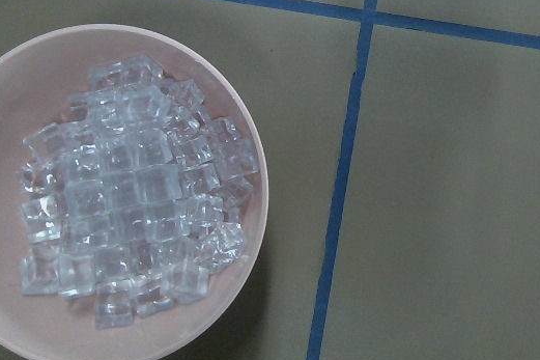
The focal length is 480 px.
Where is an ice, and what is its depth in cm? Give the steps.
Pixel: (114, 295)
Endpoints: (112, 281), (114, 325)
Size in pixels = √((114 - 112)² + (325 - 281)²) = 44 px
Real size ≈ 2.9 cm
Distance from the camera = focal length × real size / size in pixels = 480 × 2.9 / 44 = 31.6 cm
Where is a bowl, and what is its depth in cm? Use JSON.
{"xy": [48, 329], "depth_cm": 30.0}
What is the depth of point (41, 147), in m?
0.325
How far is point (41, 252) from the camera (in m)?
0.321
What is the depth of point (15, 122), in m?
0.320
